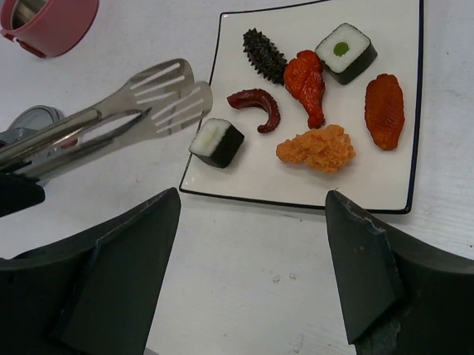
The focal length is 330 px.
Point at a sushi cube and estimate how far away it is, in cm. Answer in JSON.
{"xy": [218, 140], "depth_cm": 30.3}
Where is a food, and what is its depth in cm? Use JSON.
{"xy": [346, 52], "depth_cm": 28.7}
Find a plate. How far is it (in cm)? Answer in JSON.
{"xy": [376, 180], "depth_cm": 26.1}
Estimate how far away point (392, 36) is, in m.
0.304
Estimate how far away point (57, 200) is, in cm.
43.8
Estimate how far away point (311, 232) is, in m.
0.283
